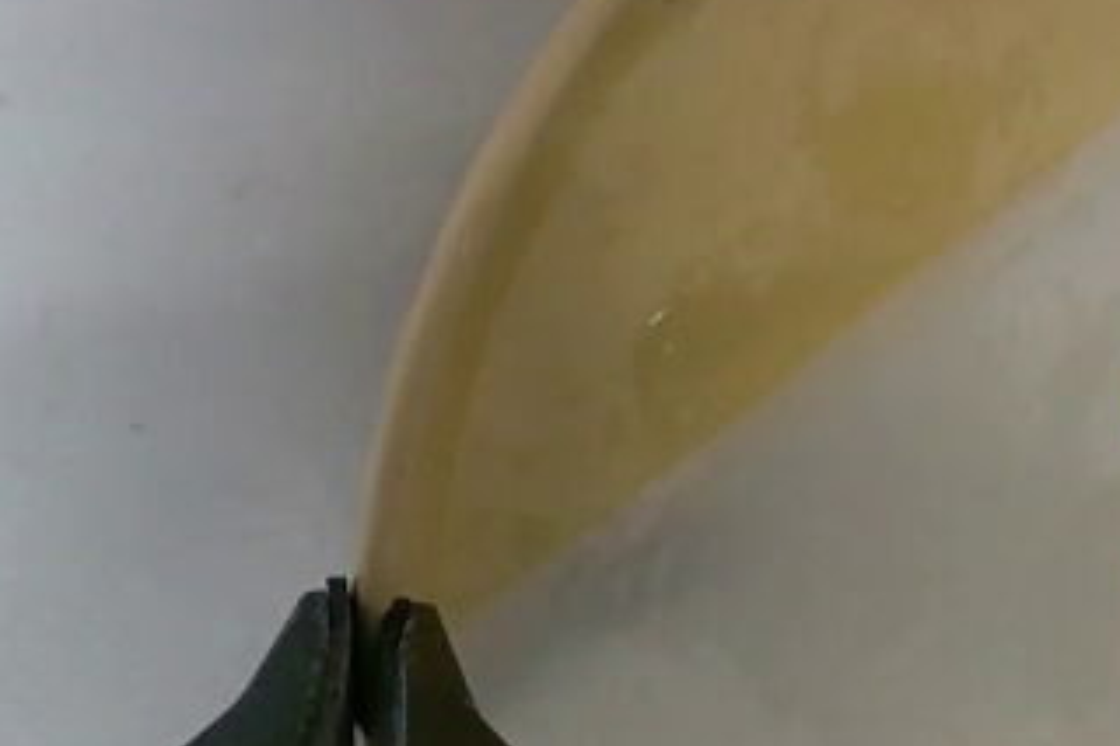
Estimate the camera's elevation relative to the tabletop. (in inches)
7.1 inches.
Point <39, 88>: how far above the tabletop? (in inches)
0.0 inches.
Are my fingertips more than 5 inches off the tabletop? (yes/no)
No.
